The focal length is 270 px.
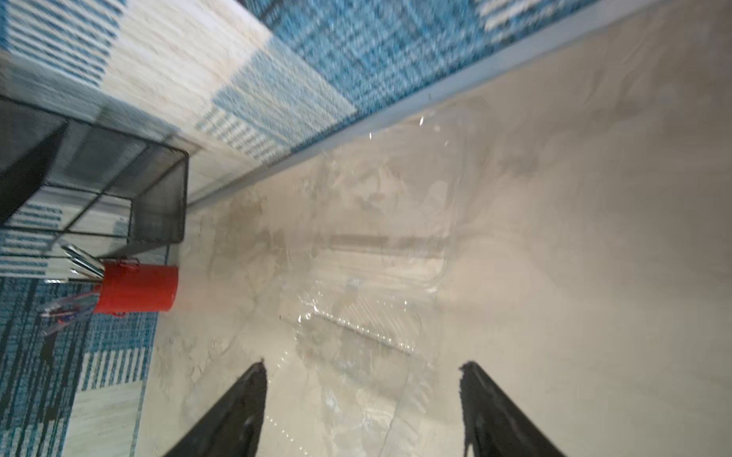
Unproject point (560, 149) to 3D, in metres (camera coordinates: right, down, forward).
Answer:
(0.124, -0.047, 0.171)

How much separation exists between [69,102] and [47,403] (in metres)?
0.562

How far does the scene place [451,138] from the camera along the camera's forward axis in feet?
0.715

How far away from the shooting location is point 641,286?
0.139m

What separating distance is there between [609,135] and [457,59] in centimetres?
13.9

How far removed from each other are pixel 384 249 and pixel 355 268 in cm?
3.7

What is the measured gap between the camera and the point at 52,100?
30.6cm

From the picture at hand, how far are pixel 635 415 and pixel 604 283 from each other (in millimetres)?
60

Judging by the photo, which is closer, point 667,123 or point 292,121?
point 667,123

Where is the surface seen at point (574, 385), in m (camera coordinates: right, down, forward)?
(0.115, 0.080, 0.147)

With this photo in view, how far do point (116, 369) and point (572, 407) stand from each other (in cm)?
82.4

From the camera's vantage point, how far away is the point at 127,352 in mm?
602

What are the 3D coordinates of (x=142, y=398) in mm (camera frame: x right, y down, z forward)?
(-517, 368, 610)

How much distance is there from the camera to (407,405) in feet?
0.665

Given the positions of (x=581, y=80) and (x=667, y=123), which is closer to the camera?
(x=667, y=123)

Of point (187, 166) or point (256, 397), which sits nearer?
point (256, 397)

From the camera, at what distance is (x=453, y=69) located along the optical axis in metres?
0.252

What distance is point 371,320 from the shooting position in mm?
236

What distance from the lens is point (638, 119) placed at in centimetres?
15.2

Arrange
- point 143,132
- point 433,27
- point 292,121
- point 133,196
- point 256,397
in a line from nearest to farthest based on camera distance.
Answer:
point 256,397 < point 433,27 < point 292,121 < point 143,132 < point 133,196

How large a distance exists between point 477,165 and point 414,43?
4.57 inches

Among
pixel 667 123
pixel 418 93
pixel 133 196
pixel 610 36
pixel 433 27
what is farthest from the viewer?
pixel 133 196

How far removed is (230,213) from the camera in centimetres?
44.8
